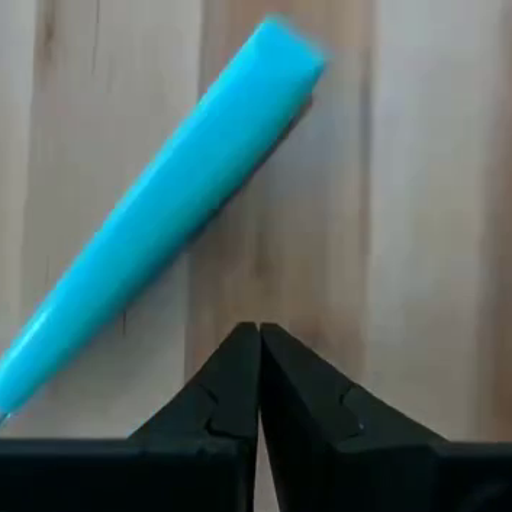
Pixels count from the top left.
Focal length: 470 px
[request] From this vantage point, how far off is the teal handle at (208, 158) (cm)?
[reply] 10.1
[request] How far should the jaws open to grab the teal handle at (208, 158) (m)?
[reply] 0.017
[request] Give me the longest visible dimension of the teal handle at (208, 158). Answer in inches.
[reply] 4.2
